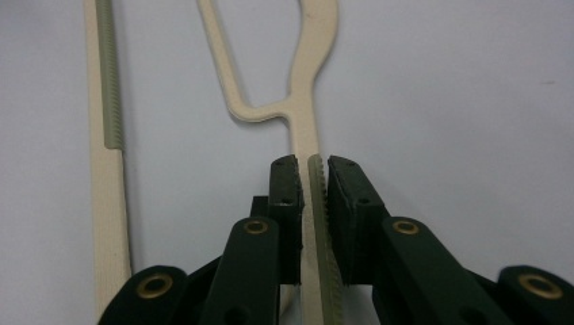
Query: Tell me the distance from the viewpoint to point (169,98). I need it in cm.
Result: Approximately 11.7 cm
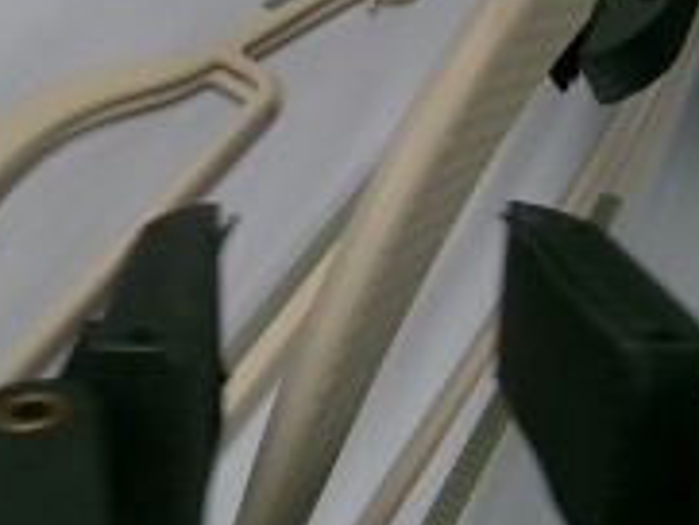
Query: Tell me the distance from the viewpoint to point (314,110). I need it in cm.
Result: Approximately 28.7 cm
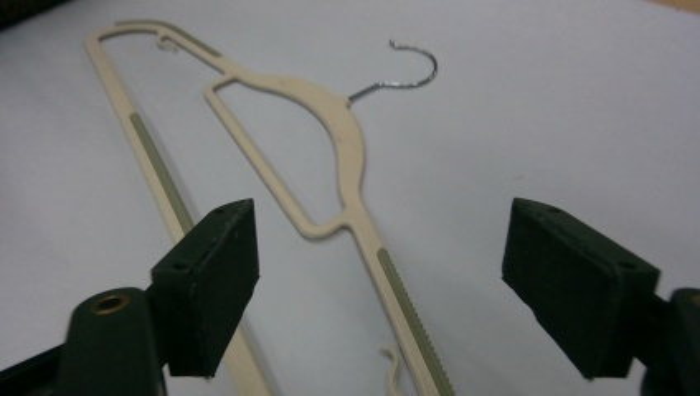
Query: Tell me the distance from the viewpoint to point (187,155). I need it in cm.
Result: Approximately 22.3 cm
